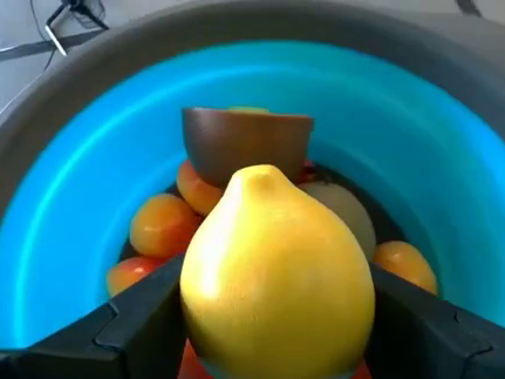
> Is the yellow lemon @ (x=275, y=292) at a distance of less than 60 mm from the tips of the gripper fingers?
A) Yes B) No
A
